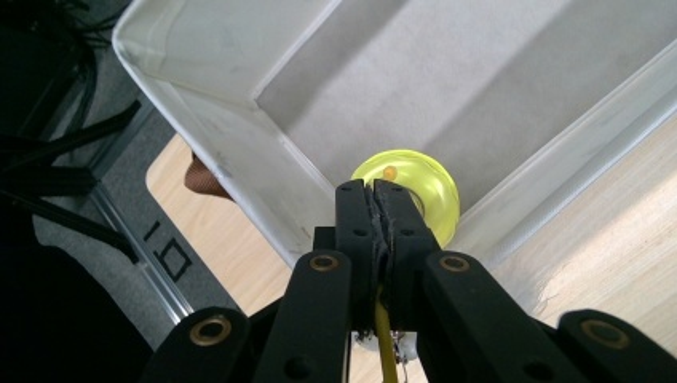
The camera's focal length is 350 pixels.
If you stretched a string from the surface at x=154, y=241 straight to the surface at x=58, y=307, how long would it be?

That's roughly 0.333 m.

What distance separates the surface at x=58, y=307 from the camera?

Depth: 1.079 m.

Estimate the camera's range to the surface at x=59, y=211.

Around 1.177 m.

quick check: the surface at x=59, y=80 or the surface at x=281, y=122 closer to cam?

The surface at x=281, y=122 is nearer the lens.

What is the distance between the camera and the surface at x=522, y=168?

It's roughly 0.332 m from the lens.

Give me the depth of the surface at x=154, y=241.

Looks like 1.285 m.

